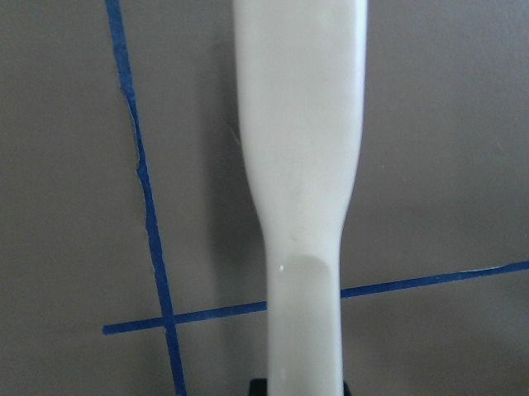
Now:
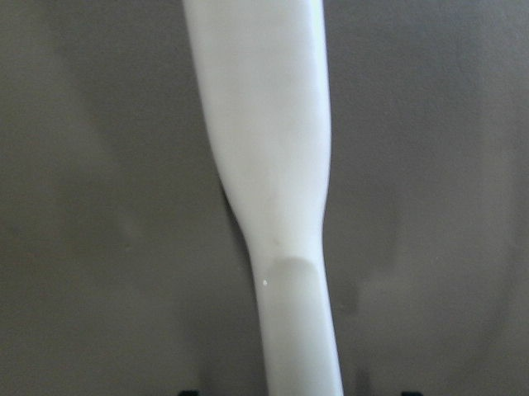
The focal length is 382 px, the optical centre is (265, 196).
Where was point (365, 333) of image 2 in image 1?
[416, 197]
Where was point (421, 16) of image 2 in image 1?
[467, 13]
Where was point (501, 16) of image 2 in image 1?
[506, 16]
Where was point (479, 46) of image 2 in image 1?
[494, 32]
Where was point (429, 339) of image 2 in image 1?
[450, 202]
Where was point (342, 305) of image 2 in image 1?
[406, 179]
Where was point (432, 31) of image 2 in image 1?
[471, 22]
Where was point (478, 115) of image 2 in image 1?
[489, 70]
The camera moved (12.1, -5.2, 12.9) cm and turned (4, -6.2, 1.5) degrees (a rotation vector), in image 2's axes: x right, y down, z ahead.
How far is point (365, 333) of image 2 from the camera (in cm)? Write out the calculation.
Same point in image 1: (416, 197)
Lens distortion: small
Corrected for the turn = (416, 197) rotated by (-4, 6.2, -1.5) degrees = (467, 220)
Disparity in y = 220 - 333 = -113 px
Pixels from centre = 220 - 196 = 24 px
Depth = (focal length * move down - pixels from centre * move ahead) / disparity = (382 * (-5.2) - 24 * 12.9) / (-113) = (-1986.4 - 309.6) / (-113) = -2296 / (-113) = 20.3 cm
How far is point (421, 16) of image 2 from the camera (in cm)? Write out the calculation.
Same point in image 1: (467, 13)
Lens distortion: small
Corrected for the turn = (467, 13) rotated by (-4, 6.2, -1.5) degrees = (511, 28)
Disparity in x = 511 - 421 = 90 px
Pixels from centre = 511 - 265 = 246 px
Depth = (focal length * move right - pixels from centre * move ahead) / disparity = (382 * 12.1 - 246 * 12.9) / 90 = (4622.2 - 3173.4) / 90 = 1448.8 / 90 = 16.1 cm
